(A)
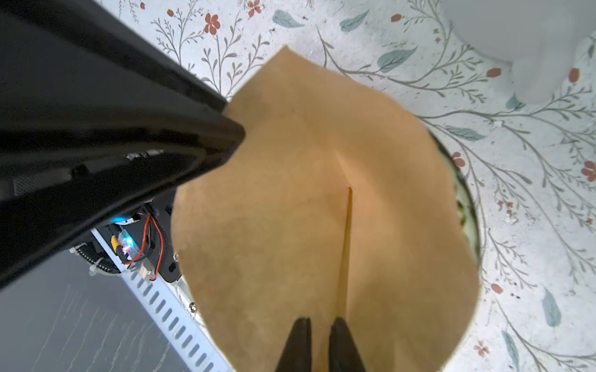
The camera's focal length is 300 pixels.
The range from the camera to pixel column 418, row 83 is 22 cm.
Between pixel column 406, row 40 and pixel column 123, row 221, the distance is 31 cm.
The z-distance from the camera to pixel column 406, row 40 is 22 cm.
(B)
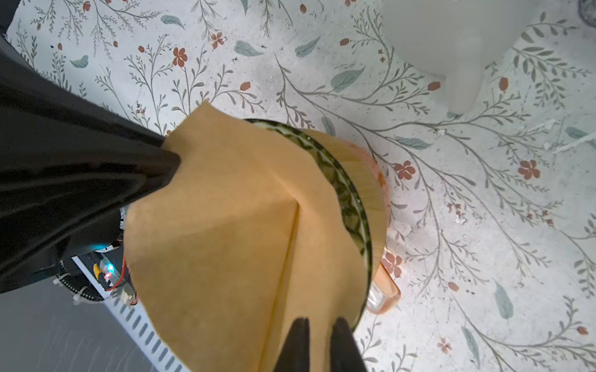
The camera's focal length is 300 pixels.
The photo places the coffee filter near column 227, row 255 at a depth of 14 cm.
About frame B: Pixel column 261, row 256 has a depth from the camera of 15 cm.
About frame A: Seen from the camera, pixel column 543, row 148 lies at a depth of 20 cm.
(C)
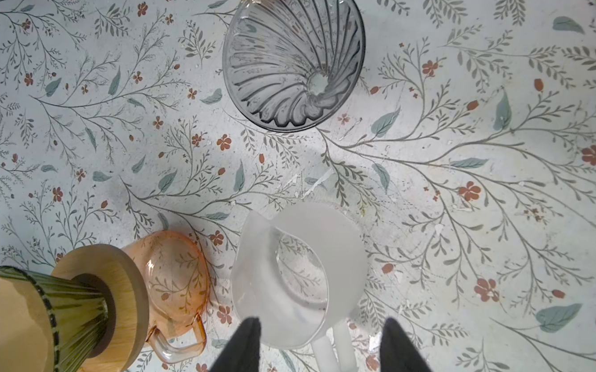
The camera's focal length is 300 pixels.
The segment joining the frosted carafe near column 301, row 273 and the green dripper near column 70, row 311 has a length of 17 cm.
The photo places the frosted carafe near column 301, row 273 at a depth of 30 cm.
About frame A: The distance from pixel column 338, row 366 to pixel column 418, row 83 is 21 cm.
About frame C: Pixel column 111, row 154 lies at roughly 39 cm from the camera.
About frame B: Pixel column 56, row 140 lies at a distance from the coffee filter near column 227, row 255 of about 8 cm.
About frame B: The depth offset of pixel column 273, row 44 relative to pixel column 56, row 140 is 20 cm.
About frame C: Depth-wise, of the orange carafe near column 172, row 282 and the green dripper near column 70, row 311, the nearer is the green dripper.
